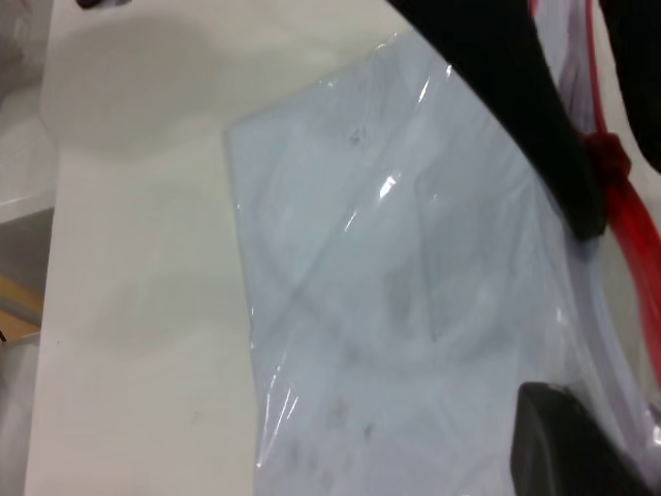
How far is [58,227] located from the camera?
0.422 m

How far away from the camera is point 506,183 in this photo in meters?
0.305

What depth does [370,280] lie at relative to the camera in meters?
0.316

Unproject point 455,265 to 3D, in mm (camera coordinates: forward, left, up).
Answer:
(299, -62, -6)

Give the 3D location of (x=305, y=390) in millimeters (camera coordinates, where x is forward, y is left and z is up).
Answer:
(308, 10, -67)

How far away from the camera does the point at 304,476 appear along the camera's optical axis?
0.292 meters

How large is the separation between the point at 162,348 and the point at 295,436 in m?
0.097

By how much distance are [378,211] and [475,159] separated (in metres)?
0.055

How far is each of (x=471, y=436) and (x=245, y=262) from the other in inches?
6.15

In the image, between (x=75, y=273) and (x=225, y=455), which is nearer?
(x=225, y=455)

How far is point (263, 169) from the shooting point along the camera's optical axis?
375 millimetres

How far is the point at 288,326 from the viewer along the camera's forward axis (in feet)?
1.070

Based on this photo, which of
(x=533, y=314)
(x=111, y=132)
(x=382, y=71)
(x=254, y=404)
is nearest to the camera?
(x=533, y=314)

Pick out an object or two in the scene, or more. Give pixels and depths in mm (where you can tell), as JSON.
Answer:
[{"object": "small red slider", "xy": [612, 159]}, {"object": "bag", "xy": [392, 280], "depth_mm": 310}]

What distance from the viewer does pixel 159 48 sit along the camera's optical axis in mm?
463

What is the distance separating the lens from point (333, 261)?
0.330 metres

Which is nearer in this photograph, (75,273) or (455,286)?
(455,286)

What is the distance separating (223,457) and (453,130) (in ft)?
0.665
